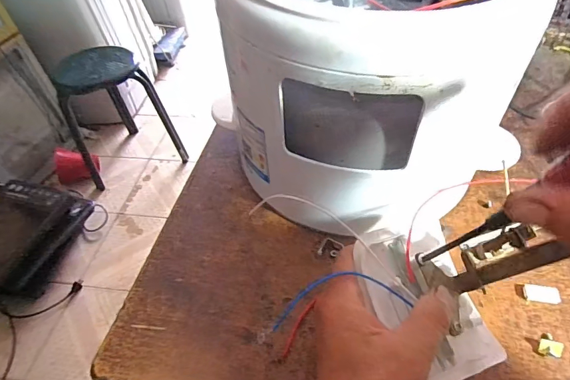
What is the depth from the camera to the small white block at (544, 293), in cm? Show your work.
Edges: (522, 291), (561, 297)
True span across the line of sight ≈ 3.3 cm
Span in the image = √((561 − 522)² + (297 − 291)²) = 39 px
Focal length ≈ 390 px
Depth = focal length × true span / span in the image = 390 × 3.3 / 39 = 33.0 cm
